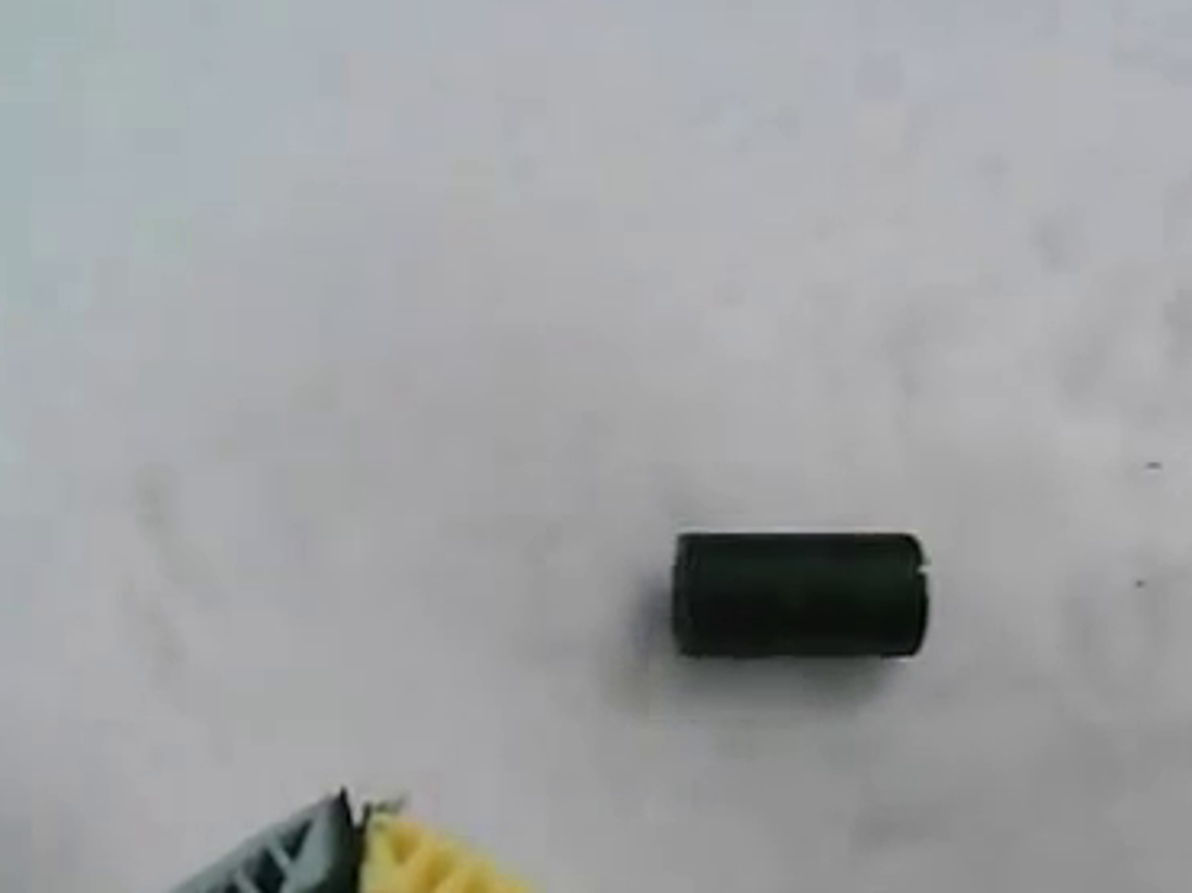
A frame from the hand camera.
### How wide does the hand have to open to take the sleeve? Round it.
0.02 meters.

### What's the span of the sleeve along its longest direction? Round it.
0.04 meters.

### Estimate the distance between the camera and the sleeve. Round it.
0.22 meters.

